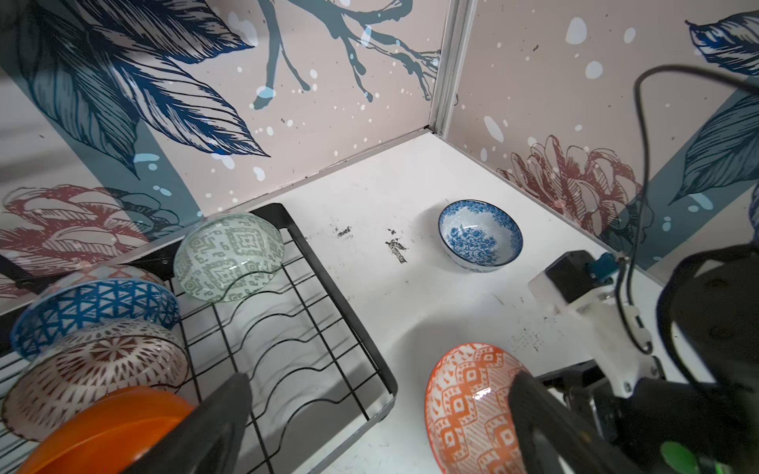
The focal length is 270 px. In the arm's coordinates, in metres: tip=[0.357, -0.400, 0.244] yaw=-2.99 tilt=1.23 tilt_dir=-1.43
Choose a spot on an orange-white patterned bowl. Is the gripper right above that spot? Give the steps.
Orange-white patterned bowl: at (467, 413)
Where the gripper would land: (367, 461)
Error right in the picture ≈ 0.101 m
Error up in the picture ≈ 0.033 m
Picture right, in the arm's axes = (cos(yaw), sin(yaw)) = (cos(-2.99), sin(-2.99)) = (-0.989, -0.151)
Picture up, in the arm's axes = (-sin(yaw), cos(yaw)) = (0.151, -0.989)
Move = error right × picture right + error up × picture up = 0.101 × (-0.989, -0.151) + 0.033 × (0.151, -0.989) = (-0.095, -0.048) m
New position = tip + move = (0.357, -0.400) + (-0.095, -0.048) = (0.262, -0.448) m
Distance to move = √((-0.095)² + (-0.048)²) = 0.106 m
Lined up (within 0.02 m)? 0.106 ≥ 0.02, so no
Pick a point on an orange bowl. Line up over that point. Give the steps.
Orange bowl: at (112, 433)
Where the gripper would land: (367, 461)
Error right in the picture ≈ -0.175 m
Error up in the picture ≈ 0.006 m
Picture right, in the arm's axes = (cos(yaw), sin(yaw)) = (cos(-2.99), sin(-2.99)) = (-0.989, -0.151)
Picture up, in the arm's axes = (-sin(yaw), cos(yaw)) = (0.151, -0.989)
Move = error right × picture right + error up × picture up = -0.175 × (-0.989, -0.151) + 0.006 × (0.151, -0.989) = (0.174, 0.020) m
New position = tip + move = (0.357, -0.400) + (0.174, 0.020) = (0.531, -0.380) m
Distance to move = √(0.174² + 0.020²) = 0.175 m
Lined up before moving (within 0.02 m)? 0.175 ≥ 0.02, so no
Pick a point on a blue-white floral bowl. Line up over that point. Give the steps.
Blue-white floral bowl: at (480, 234)
Where the gripper would land: (367, 461)
Error right in the picture ≈ 0.176 m
Error up in the picture ≈ 0.264 m
Picture right, in the arm's axes = (cos(yaw), sin(yaw)) = (cos(-2.99), sin(-2.99)) = (-0.989, -0.151)
Picture up, in the arm's axes = (-sin(yaw), cos(yaw)) = (0.151, -0.989)
Move = error right × picture right + error up × picture up = 0.176 × (-0.989, -0.151) + 0.264 × (0.151, -0.989) = (-0.134, -0.288) m
New position = tip + move = (0.357, -0.400) + (-0.134, -0.288) = (0.223, -0.688) m
Distance to move = √((-0.134)² + (-0.288)²) = 0.318 m
Lined up before moving (within 0.02 m)? 0.318 ≥ 0.02, so no
